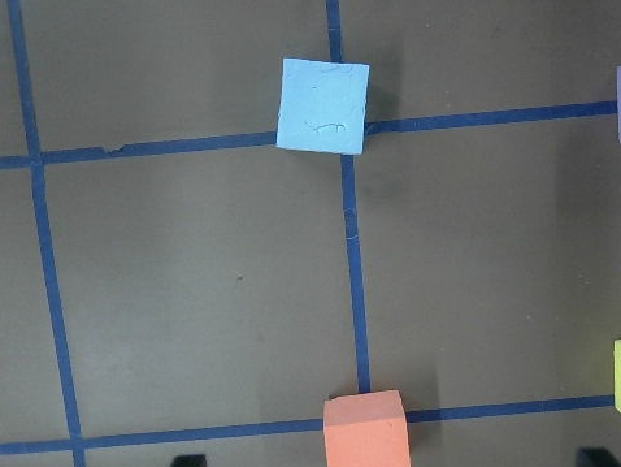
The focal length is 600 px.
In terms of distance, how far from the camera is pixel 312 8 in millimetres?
462

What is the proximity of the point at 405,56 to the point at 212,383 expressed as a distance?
0.303 metres

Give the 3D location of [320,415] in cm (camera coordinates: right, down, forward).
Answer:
(0.8, 15.1, 49.9)

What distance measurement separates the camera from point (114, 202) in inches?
19.20

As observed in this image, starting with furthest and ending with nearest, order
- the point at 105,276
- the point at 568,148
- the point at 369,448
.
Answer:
the point at 105,276, the point at 568,148, the point at 369,448

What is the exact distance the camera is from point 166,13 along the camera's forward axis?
0.469m

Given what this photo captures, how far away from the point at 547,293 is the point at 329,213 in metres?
0.187

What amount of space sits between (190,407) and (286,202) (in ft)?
0.620

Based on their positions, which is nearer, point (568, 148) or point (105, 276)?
point (568, 148)

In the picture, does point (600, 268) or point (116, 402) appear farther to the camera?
point (116, 402)

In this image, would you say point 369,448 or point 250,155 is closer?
point 369,448

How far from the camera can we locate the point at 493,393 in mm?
488

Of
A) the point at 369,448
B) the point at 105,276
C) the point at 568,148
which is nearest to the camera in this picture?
the point at 369,448

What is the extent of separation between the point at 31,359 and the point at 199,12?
31.0 cm

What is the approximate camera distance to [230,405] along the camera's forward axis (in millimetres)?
502

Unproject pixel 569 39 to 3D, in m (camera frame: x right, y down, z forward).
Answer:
(0.197, -0.147, 0.453)

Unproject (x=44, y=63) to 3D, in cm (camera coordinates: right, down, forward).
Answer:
(-20.4, -13.1, 47.8)

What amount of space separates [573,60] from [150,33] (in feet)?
1.062

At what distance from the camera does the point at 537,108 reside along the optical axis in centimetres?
46.0

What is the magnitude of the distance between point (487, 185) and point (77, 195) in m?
0.324

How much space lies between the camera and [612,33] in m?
0.451

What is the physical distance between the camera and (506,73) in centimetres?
45.9

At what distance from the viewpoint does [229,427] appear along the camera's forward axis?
0.504 metres
